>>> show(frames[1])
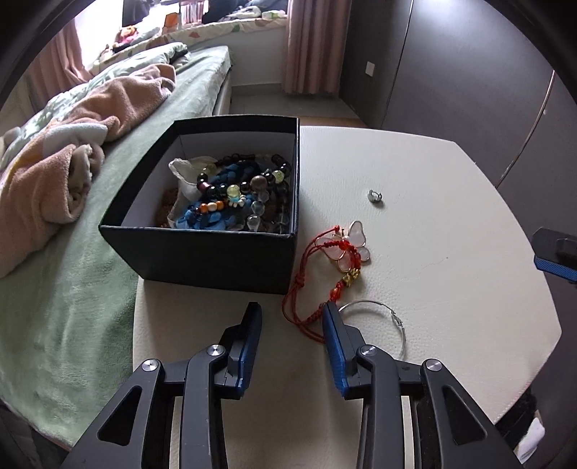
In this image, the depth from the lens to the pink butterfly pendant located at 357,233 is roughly 16 centimeters.
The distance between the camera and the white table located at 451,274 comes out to 15 centimeters.
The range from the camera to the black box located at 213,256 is 10 centimeters.
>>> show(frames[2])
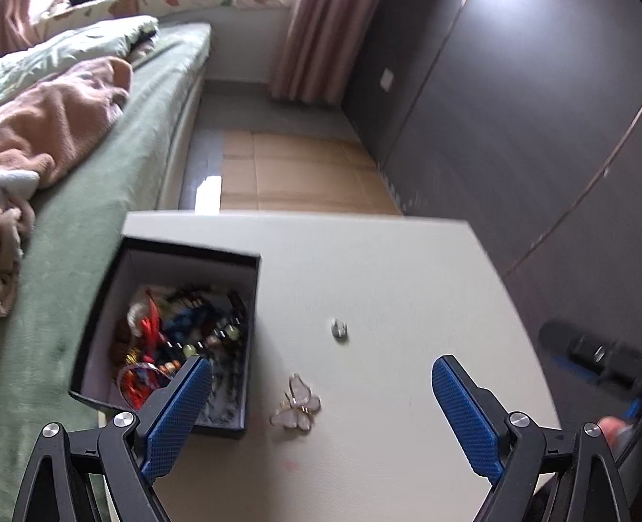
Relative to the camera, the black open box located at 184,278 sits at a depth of 19 centimeters.
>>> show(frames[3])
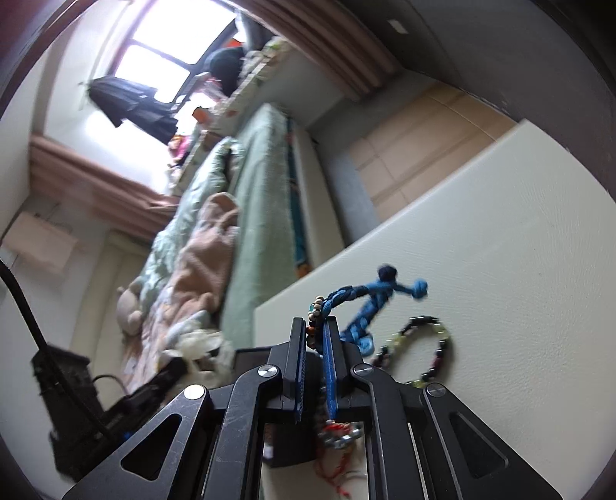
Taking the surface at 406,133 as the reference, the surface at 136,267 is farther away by 104 centimeters.
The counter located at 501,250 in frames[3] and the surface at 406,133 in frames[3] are 98 centimeters apart.
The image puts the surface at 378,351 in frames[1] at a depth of 8 centimeters.
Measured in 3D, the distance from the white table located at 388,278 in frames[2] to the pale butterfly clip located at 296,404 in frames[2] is 16 centimeters.
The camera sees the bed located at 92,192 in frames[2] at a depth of 26 centimeters.
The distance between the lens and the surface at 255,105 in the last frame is 128 centimeters.
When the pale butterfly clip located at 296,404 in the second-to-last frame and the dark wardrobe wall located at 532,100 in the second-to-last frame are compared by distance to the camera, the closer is the pale butterfly clip.
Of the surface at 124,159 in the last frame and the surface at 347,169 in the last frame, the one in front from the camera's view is the surface at 347,169 in the last frame.
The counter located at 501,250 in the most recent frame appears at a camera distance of 13 centimeters.
